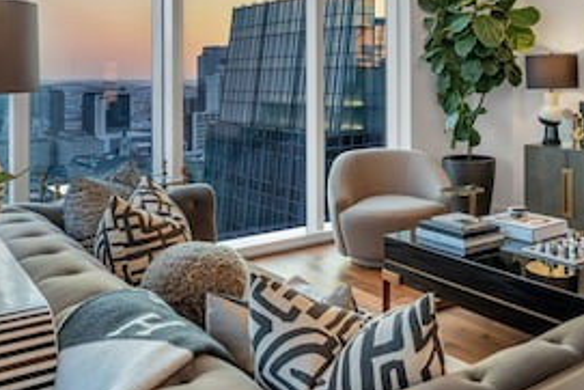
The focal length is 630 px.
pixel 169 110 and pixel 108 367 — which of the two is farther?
pixel 169 110

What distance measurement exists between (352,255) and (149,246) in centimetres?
210

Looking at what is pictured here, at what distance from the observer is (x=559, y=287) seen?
2.31 m

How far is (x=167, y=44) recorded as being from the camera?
422 cm

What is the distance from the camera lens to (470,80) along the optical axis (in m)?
4.72

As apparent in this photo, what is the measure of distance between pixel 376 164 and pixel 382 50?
4.05 feet

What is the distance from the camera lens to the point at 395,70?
5.17 meters

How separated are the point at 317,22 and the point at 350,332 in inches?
149

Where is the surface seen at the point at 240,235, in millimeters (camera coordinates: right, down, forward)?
(-327, 267, 4785)

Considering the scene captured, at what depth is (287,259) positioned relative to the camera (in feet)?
15.1

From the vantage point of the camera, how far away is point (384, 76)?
5.19 m

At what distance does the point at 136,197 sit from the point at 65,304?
84cm

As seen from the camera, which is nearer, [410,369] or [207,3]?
[410,369]

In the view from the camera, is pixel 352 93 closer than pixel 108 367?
No

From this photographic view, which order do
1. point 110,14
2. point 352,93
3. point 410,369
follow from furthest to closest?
point 352,93, point 110,14, point 410,369

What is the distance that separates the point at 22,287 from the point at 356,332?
764 mm

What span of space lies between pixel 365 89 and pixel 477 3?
3.79ft

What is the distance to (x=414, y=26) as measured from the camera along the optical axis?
5029 millimetres

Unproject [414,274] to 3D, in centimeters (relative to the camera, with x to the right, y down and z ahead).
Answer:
(59, 37, 299)

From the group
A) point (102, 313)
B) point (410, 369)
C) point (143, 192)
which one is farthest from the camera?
point (143, 192)

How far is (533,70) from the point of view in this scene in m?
4.56

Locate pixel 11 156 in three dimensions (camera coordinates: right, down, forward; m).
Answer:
(-1.47, -0.25, 3.86)

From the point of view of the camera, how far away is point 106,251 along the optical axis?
2.24 metres
